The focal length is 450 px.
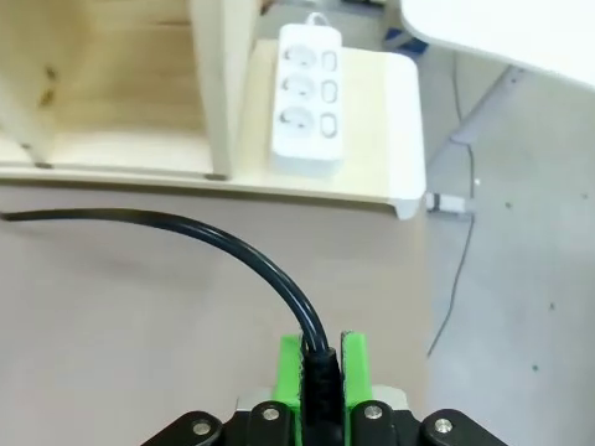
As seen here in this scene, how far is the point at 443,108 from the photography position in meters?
1.693

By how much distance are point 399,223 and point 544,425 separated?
1.312 metres

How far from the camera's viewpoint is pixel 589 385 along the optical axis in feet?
4.510

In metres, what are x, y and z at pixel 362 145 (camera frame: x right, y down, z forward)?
(0.070, -0.085, 0.482)

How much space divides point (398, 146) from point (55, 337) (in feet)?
1.418

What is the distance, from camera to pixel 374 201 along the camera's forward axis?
47.3 centimetres

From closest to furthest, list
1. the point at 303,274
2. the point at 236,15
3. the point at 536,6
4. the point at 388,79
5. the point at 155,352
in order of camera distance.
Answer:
the point at 236,15
the point at 155,352
the point at 303,274
the point at 388,79
the point at 536,6

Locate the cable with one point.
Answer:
(182, 229)

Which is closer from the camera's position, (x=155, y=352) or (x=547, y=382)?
(x=155, y=352)

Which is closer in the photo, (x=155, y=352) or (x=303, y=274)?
(x=155, y=352)

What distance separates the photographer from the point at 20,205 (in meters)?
0.468

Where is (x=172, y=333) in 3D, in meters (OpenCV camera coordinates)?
(-0.130, 0.114, 0.444)

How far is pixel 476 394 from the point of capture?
133.2 centimetres

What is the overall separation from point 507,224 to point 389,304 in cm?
127.7

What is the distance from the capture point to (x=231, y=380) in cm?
43.6

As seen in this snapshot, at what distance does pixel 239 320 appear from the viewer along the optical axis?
457mm

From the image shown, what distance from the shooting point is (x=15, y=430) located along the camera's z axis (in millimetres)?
388

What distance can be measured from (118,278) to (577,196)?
71.55 inches
